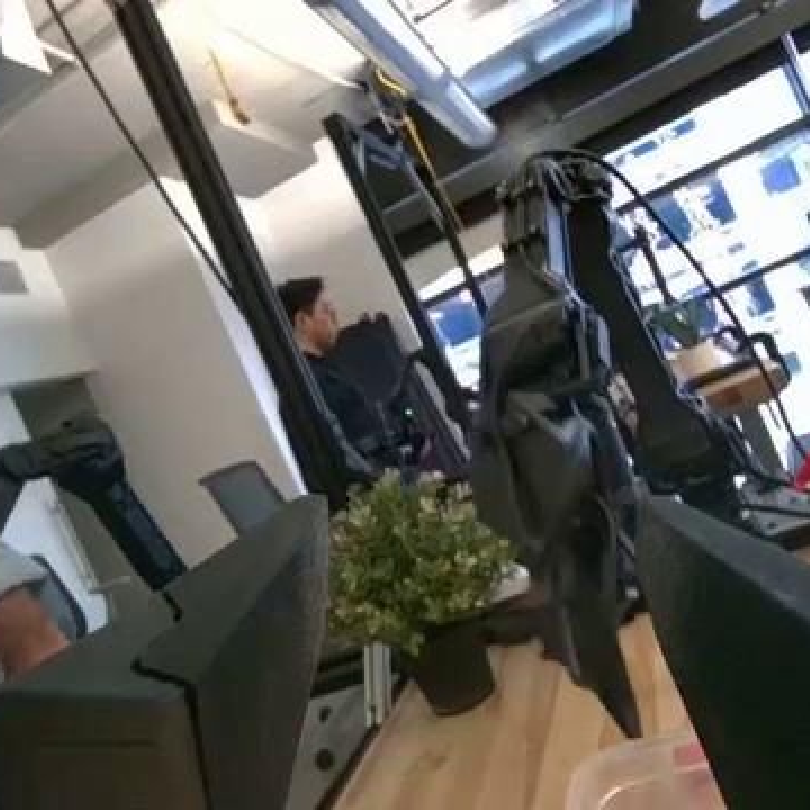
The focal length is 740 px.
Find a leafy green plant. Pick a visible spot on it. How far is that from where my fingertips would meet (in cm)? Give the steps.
Where the fingertips would meet: at (502, 526), depth ≈ 10.9 cm
Leafy green plant: at (419, 559), depth ≈ 62.6 cm
Ahead = object depth - fingertip depth = 62.6 - 10.9 = 51.7 cm
Right of the fingertips ≈ -2.1 cm
Down from the fingertips ≈ 11.6 cm
Straight-line distance = sqrt(ahead^2 + right^2 + down^2) = sqrt(51.7^2 + (-2.1)^2 + 11.6^2) = 53.0 cm
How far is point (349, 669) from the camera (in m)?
0.87
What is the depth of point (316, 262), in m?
4.26
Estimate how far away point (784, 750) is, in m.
0.07
